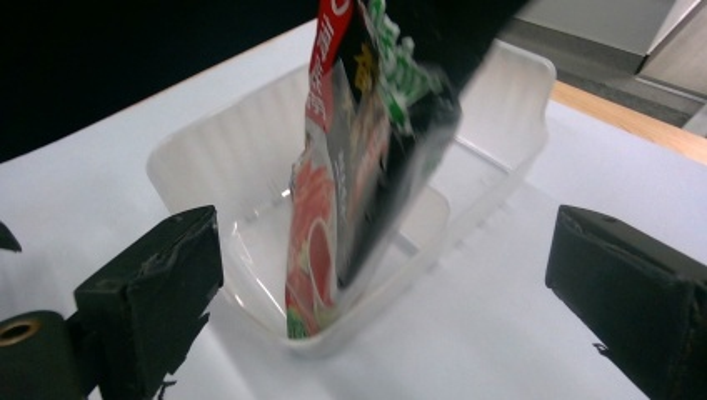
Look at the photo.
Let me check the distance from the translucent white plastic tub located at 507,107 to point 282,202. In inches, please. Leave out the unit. 7.6
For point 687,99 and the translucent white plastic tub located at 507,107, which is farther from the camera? point 687,99
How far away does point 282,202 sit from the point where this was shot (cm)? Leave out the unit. 29.9
